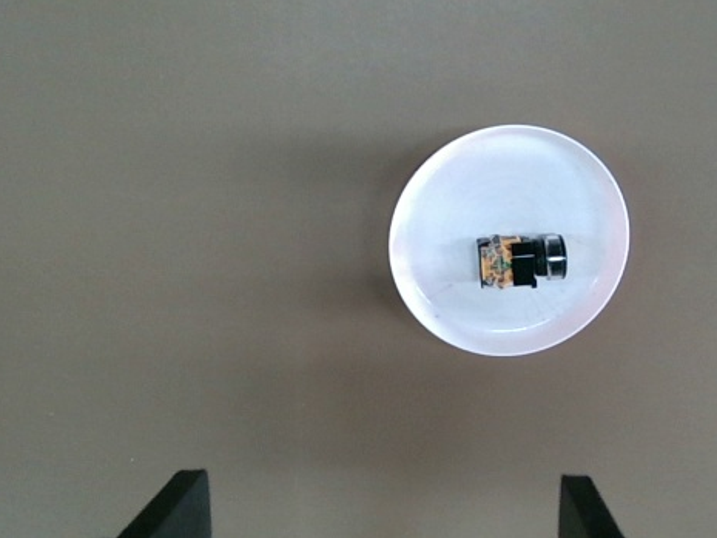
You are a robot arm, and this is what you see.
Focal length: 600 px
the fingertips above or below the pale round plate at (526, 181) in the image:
Below
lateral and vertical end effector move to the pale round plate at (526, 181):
Right by 89 millimetres and up by 95 millimetres
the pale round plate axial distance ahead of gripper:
309 millimetres
